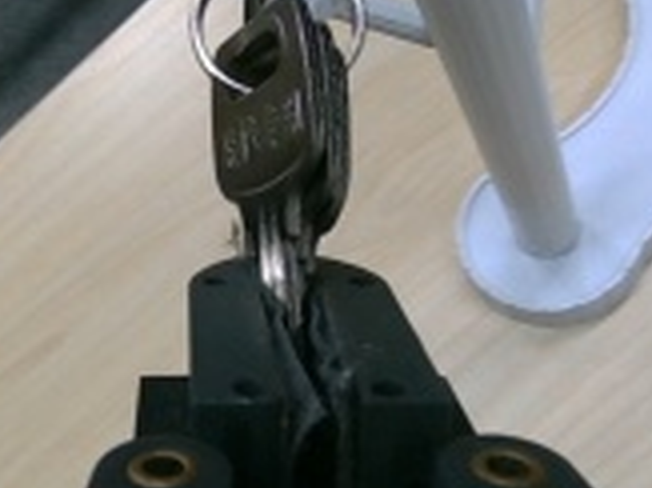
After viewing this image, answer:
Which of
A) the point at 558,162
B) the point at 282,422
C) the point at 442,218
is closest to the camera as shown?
the point at 282,422

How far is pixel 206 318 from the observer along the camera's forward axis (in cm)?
9.5

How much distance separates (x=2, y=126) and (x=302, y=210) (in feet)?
4.025

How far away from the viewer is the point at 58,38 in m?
1.257

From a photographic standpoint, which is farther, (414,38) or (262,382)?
(414,38)

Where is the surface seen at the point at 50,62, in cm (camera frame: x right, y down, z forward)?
(-40.9, -27.0, 124.6)

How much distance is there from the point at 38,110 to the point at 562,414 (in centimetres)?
27.7

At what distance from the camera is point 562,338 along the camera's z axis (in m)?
0.302

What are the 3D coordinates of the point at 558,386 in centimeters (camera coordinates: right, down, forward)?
(7.5, 4.7, 29.6)

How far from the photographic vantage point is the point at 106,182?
0.385m

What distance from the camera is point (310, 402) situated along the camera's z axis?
89 millimetres

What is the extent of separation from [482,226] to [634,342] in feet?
0.202

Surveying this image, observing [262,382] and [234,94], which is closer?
[262,382]

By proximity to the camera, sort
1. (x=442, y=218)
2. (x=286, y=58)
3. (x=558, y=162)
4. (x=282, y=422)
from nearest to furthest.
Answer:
(x=282, y=422) → (x=286, y=58) → (x=558, y=162) → (x=442, y=218)

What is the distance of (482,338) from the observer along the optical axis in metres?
0.310

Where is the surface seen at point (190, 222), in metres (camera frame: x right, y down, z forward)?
(-0.058, -0.009, 0.363)

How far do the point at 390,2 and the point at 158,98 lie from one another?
0.720 ft

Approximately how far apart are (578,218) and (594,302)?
30 millimetres

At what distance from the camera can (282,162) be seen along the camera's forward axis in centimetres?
10.8

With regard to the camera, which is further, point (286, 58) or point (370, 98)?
point (370, 98)

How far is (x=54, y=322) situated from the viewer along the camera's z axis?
14.40 inches

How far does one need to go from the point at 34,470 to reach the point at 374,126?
7.75 inches

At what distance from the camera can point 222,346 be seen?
0.089m
